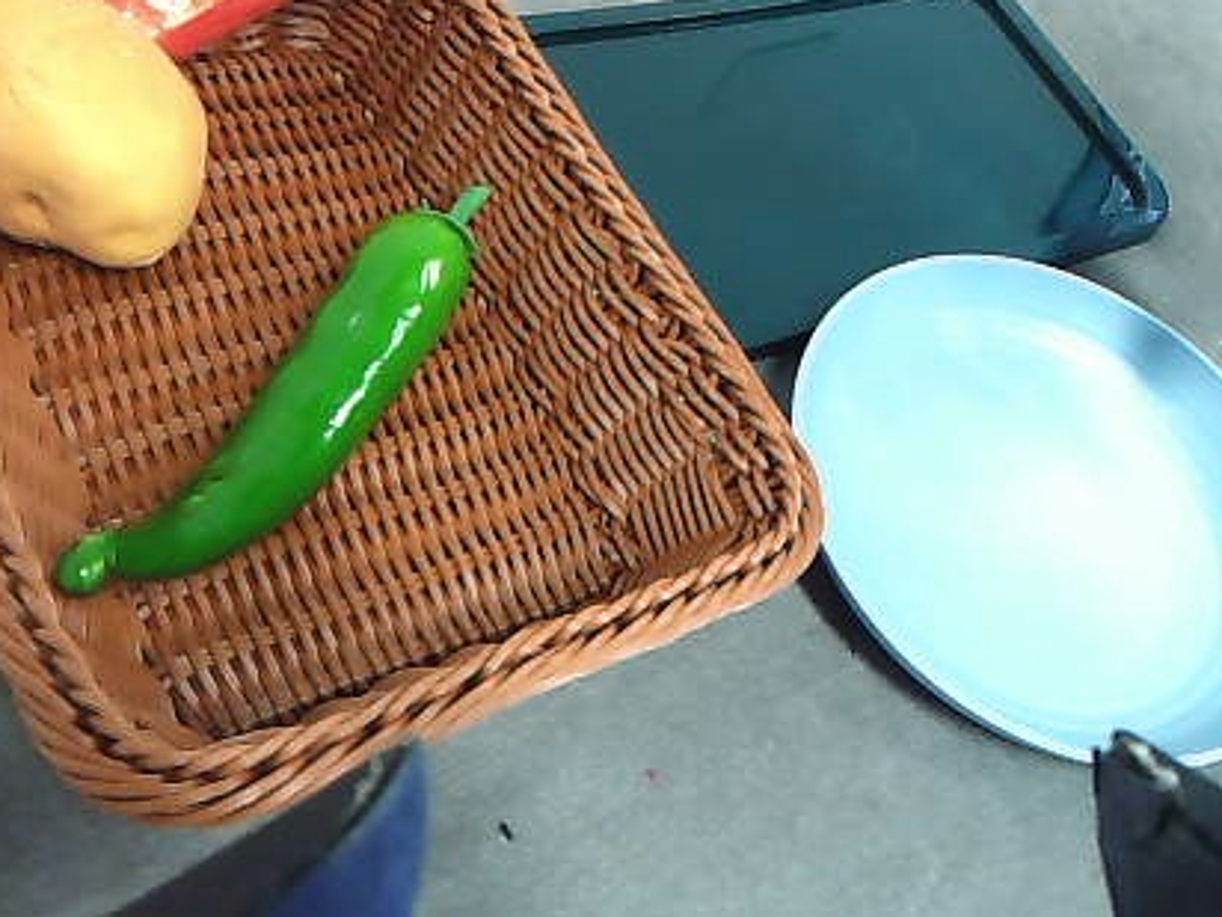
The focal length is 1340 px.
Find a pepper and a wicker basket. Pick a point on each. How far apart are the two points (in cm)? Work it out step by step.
Pepper: pixel (384, 316), depth: about 36.6 cm
Wicker basket: pixel (588, 479), depth: about 39.7 cm
Gap across the image: about 6.7 cm
Depth gap = 39.7 - 36.6 = 3.1 cm
Total distance = sqrt(gap across the image^2 + depth gap^2) = sqrt(6.7^2 + 3.1^2) = 7.4 cm
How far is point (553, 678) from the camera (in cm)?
30.5
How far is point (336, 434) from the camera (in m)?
0.355
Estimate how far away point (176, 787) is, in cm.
26.9
